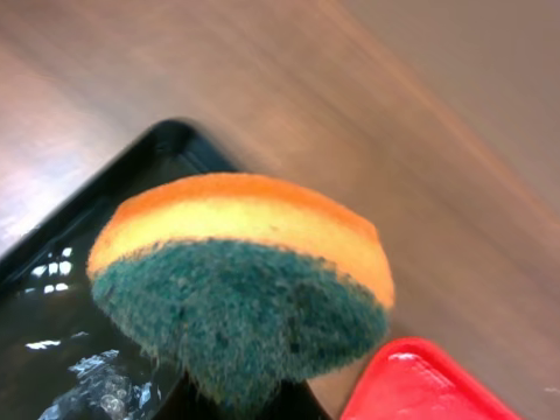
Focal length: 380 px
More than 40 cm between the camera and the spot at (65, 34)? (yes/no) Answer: no
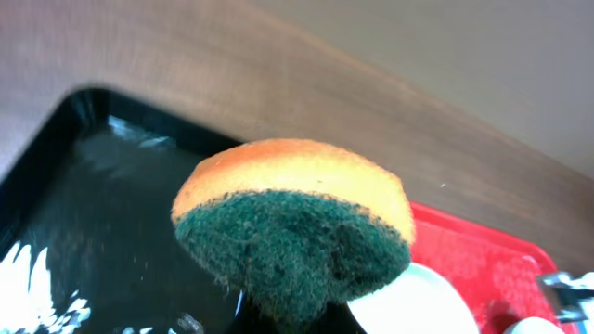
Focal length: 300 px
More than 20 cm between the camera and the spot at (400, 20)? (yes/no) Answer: yes
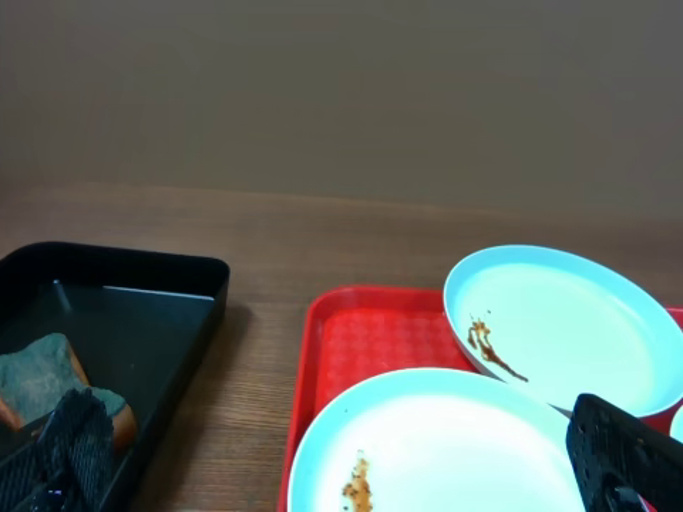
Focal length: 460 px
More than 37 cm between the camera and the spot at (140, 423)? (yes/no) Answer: no
